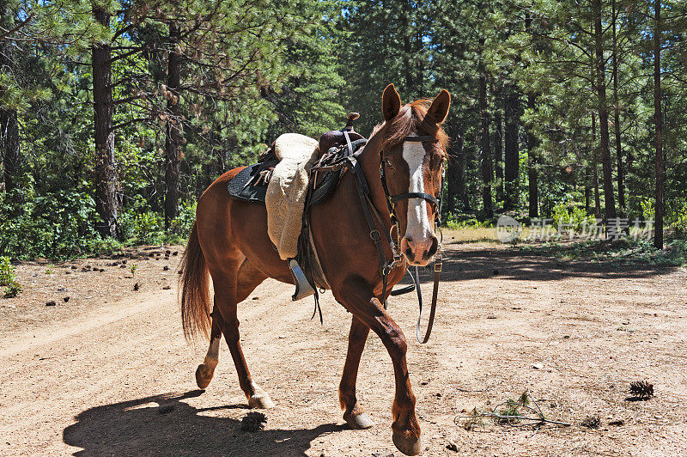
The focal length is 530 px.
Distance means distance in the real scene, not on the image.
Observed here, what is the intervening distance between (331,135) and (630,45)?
45.9ft

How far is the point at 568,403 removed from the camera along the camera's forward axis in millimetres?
4168

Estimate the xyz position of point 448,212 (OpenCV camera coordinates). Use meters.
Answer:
(6.20, -0.94, 31.41)

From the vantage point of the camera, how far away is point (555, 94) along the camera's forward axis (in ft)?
53.1

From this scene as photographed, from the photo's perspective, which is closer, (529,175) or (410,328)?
(410,328)

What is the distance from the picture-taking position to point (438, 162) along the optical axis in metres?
3.22

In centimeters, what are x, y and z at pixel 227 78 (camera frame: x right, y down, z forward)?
(-324, -418, 1484)

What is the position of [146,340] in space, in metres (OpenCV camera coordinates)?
(-2.65, 1.50, 7.15)

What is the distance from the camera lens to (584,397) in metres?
4.27

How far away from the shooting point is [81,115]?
1989 centimetres

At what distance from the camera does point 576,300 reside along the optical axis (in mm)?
8523

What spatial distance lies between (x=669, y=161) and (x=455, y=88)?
569 inches

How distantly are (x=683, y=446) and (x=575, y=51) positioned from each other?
17.3m

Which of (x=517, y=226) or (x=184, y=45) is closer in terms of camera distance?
(x=184, y=45)

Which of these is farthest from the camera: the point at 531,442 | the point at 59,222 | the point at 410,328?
the point at 59,222

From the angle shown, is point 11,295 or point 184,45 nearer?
point 11,295

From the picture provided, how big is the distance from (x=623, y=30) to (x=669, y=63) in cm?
452

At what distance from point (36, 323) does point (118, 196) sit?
8.84 meters

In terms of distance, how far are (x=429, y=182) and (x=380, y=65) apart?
29325 millimetres

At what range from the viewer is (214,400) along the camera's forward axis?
476 cm

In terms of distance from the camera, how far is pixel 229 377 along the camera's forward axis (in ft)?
17.8

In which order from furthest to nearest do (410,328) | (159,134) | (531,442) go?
(159,134), (410,328), (531,442)

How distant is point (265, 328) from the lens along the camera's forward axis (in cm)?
743
